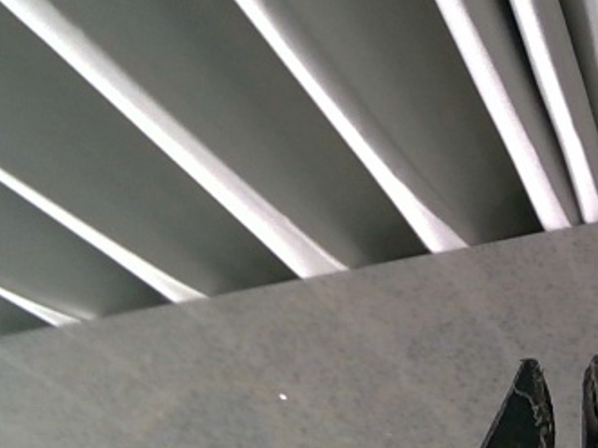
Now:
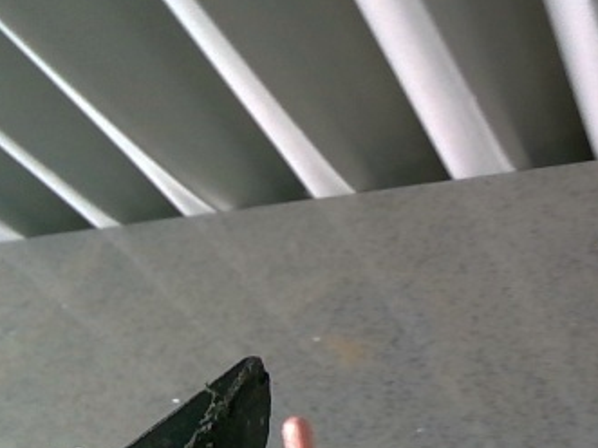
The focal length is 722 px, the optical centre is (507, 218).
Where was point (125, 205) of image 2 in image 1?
out of view
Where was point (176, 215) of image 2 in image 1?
[44, 326]
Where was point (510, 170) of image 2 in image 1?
[343, 269]
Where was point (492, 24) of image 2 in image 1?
[292, 149]
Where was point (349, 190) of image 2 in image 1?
[200, 295]
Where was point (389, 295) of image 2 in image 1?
[230, 408]
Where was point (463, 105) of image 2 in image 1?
[279, 224]
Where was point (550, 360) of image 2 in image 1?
out of view
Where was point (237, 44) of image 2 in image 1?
[48, 192]
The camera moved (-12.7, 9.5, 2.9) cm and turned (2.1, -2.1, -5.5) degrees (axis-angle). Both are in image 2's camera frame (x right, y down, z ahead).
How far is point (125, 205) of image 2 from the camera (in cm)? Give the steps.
In image 1: out of view, so can't triangulate
Depth by eye ~ 71.5 cm
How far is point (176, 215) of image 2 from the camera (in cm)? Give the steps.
In image 1: (44, 326)
Lens distortion: too large to triangulate
Depth by eye ~ 72.0 cm
